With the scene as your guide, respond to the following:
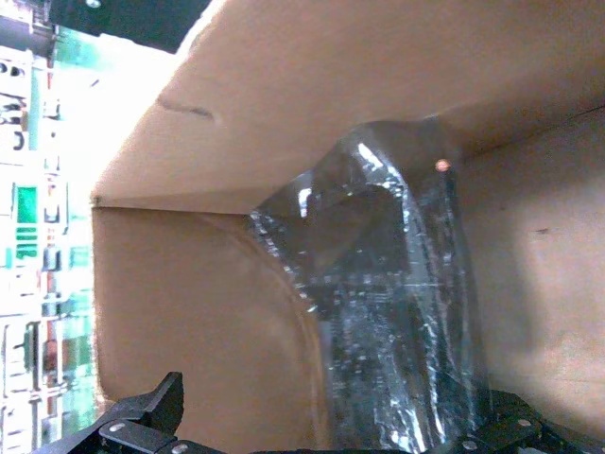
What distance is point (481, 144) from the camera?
0.179 meters

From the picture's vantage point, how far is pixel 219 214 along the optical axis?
0.791ft

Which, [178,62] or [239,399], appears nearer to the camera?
[178,62]

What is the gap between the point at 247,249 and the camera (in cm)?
25.0

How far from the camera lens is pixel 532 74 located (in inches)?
4.88

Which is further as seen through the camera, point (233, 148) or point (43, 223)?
point (43, 223)

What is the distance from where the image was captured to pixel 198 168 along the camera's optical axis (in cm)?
16.8

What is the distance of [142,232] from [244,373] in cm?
10.5

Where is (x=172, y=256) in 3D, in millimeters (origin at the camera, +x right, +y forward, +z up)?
(-74, 216, -18)

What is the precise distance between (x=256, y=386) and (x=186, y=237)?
10.2 cm

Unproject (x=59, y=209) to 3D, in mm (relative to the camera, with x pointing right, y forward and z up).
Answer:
(-3441, 5248, 226)

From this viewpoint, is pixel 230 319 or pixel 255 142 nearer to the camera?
pixel 255 142

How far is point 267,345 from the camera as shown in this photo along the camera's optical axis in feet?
0.798

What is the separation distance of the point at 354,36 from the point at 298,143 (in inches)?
2.46

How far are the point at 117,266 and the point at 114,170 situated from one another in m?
0.060

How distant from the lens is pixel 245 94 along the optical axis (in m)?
0.116

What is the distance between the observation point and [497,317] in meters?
0.186
